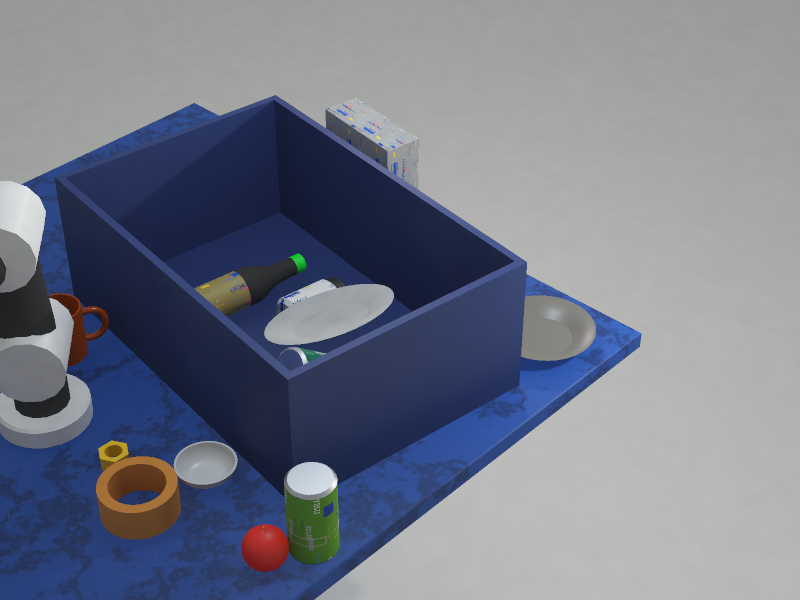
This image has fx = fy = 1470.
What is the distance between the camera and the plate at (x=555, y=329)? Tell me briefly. Approximately 2.24 meters.
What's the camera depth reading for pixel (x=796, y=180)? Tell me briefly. Around 4.17 meters.
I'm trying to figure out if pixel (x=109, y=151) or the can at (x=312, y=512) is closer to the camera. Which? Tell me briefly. The can at (x=312, y=512), it seems.
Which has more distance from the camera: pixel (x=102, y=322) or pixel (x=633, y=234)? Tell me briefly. pixel (x=633, y=234)
